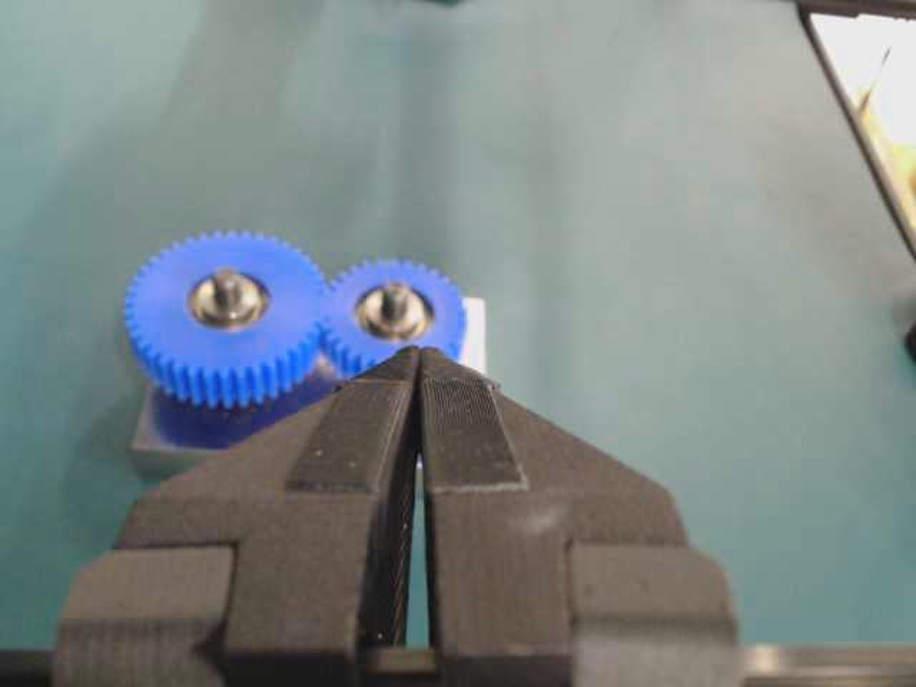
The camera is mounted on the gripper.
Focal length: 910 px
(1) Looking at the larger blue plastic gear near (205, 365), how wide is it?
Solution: About 7.5 cm
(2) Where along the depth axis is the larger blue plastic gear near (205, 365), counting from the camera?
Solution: About 34.7 cm
